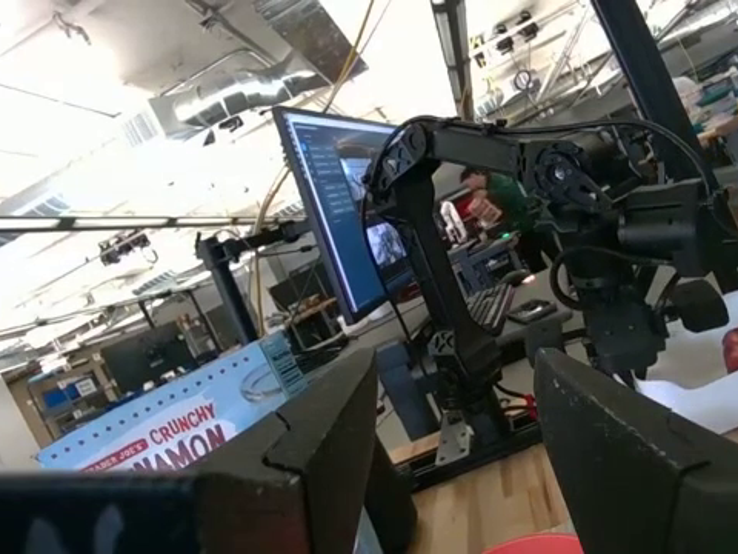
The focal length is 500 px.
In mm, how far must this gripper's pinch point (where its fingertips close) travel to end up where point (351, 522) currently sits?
41

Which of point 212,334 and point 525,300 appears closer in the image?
point 525,300

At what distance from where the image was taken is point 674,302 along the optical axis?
0.434 meters

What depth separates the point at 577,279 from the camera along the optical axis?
17.73 inches

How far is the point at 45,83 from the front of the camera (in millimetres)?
3181

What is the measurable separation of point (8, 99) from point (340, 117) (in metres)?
3.052

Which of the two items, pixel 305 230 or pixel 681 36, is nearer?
pixel 305 230

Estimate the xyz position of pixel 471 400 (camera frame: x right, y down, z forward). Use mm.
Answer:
(136, 164, 648)

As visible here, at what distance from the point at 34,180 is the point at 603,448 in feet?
14.768

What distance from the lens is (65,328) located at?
489.1 cm

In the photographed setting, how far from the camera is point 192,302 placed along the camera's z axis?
15.690 ft

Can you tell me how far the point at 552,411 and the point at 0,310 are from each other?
581.9 centimetres

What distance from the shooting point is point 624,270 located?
42.9 centimetres

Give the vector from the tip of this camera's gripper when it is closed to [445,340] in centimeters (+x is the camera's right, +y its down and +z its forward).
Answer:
(7.9, 6.2, 52.6)

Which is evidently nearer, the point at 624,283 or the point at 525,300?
the point at 624,283

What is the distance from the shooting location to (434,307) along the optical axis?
0.637 m

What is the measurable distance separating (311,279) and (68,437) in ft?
15.280

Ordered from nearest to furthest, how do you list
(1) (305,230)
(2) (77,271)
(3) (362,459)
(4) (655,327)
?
(3) (362,459) < (4) (655,327) < (1) (305,230) < (2) (77,271)

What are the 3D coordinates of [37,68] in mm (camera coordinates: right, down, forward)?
(-1904, -1202, 3036)

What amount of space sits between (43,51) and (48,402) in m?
3.241

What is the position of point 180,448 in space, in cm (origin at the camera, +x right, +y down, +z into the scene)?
(-15.9, 14.6, 43.5)

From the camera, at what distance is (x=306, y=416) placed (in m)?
0.073

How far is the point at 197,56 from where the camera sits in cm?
353.4

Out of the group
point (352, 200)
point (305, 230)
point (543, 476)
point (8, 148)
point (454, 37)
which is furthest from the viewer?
point (8, 148)

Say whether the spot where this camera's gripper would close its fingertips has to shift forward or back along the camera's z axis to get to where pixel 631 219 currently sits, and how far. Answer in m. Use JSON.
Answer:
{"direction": "forward", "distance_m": 0.291}

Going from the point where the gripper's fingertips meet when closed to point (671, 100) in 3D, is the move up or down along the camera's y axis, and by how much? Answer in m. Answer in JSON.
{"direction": "up", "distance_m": 0.227}

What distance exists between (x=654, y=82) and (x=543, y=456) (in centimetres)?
46.7
